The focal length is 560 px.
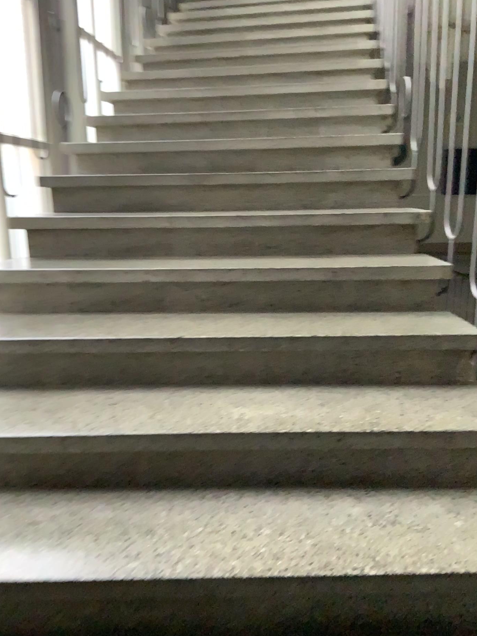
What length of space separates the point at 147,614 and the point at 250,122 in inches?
95.9

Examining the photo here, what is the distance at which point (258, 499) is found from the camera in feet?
4.45

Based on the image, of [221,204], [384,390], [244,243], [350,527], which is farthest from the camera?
[221,204]

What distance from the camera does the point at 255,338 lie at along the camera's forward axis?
65.0 inches

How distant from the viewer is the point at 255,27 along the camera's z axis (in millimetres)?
4119

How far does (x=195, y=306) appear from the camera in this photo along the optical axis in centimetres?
193

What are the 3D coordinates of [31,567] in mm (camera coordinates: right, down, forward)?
(-413, 498, 1126)

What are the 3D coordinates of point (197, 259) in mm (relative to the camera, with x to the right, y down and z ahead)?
(-154, -221, 2119)

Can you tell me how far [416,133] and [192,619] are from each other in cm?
202

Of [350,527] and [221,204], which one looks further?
[221,204]

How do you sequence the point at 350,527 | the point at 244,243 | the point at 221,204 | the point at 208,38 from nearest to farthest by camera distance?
the point at 350,527
the point at 244,243
the point at 221,204
the point at 208,38

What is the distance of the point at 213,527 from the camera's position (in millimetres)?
1241

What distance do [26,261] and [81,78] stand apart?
1707 millimetres

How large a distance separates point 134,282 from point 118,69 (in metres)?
2.23

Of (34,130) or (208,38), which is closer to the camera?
(34,130)

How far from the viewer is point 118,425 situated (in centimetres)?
140

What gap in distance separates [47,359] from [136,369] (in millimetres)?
272

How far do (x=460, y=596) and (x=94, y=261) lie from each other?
155 centimetres

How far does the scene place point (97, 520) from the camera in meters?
1.27

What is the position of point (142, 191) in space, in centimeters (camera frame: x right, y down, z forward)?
(-42, -56, 245)

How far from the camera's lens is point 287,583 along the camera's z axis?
1.09m

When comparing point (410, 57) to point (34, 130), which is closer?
point (410, 57)

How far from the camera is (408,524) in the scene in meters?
1.24
